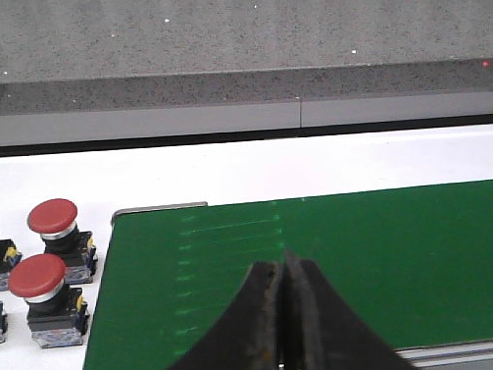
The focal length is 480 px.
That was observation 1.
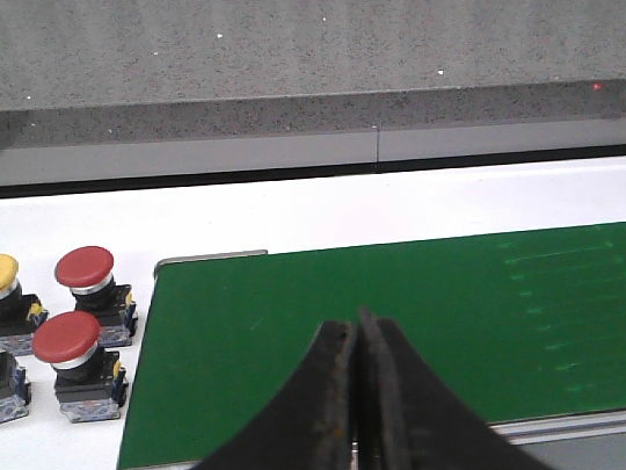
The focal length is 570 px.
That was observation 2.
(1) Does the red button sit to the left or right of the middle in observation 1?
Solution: Left
